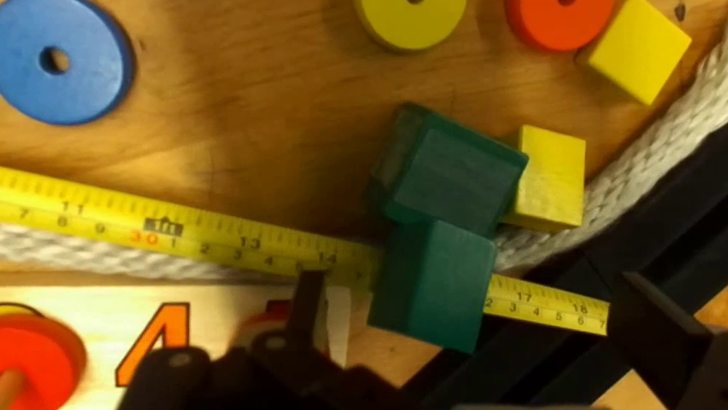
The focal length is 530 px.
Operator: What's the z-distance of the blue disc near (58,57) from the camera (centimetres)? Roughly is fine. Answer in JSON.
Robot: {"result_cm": 16}
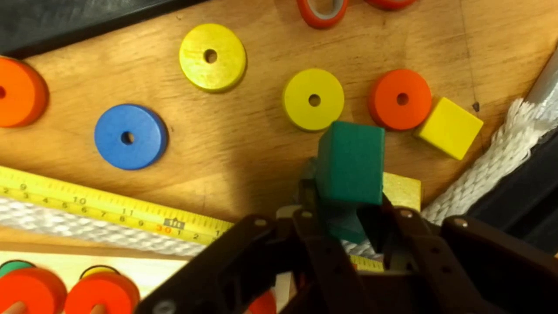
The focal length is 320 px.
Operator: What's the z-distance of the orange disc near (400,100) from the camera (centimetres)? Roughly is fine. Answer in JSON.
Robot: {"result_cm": 19}
